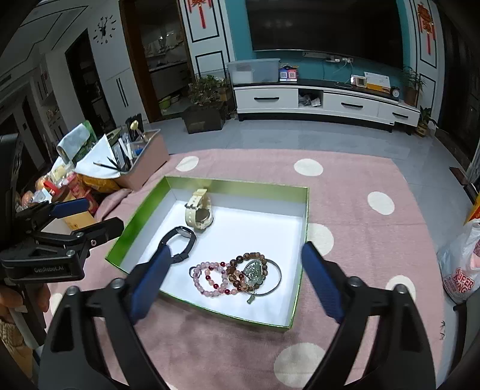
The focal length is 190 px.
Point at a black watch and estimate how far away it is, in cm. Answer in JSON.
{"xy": [182, 230], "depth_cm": 30.4}
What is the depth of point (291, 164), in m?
0.442
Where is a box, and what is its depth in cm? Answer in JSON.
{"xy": [255, 217], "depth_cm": 33.7}
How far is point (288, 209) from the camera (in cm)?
31.6
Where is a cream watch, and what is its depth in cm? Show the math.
Position in the image: (199, 222)
Opposite edges: (195, 191), (200, 229)
Size in pixels = sqrt((200 - 195)^2 + (229 - 191)^2) = 38 px
True size ≈ 6.9 cm
Distance from the camera = focal length * true size / size in pixels = 190 * 6.9 / 38 = 34.5 cm
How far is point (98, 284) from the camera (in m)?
0.260
